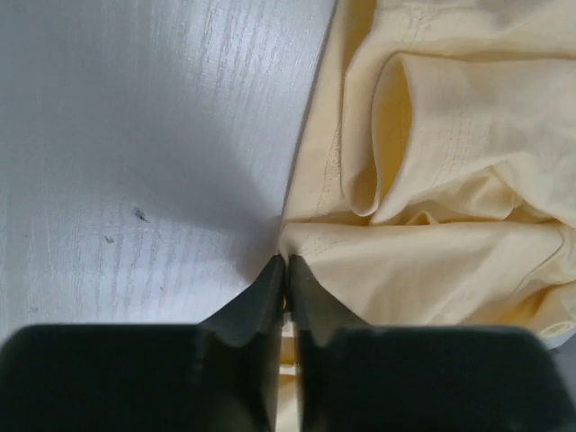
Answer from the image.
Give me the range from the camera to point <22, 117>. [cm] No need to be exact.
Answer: Roughly 8 cm.
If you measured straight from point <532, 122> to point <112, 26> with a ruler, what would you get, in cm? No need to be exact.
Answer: Roughly 14 cm.
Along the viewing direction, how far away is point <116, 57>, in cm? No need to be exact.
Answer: Roughly 8 cm.
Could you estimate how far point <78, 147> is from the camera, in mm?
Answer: Roughly 94 mm.
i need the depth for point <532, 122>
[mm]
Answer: Roughly 127 mm.
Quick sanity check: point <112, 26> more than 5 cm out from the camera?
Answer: Yes.
